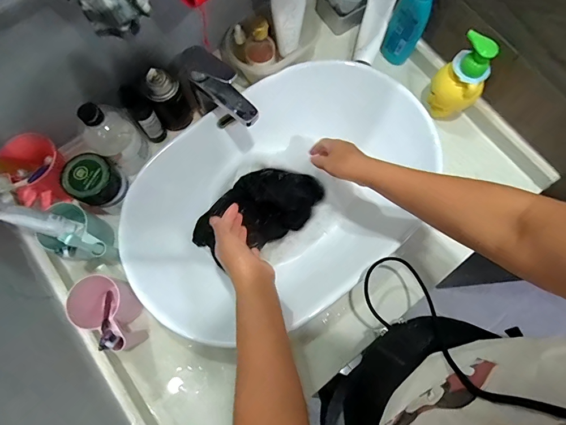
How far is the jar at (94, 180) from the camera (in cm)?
55.2
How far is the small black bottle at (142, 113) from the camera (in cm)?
57.9
